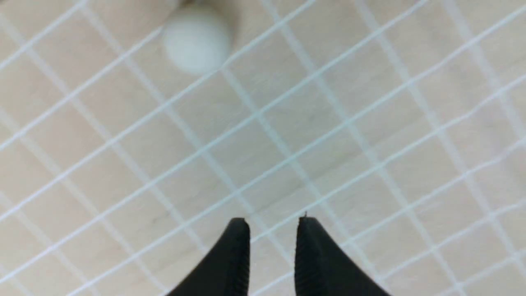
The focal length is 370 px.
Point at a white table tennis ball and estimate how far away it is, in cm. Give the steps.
Location: (198, 37)
Edges: (171, 16), (224, 62)
Size in the image = √((224 − 171)² + (62 − 16)²) = 70 px
Real size ≈ 4.1 cm
Depth = focal length × real size / size in the image = 370 × 4.1 / 70 = 21.7 cm
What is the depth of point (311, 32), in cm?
23.7
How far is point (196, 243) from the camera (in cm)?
27.7
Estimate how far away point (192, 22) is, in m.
0.225
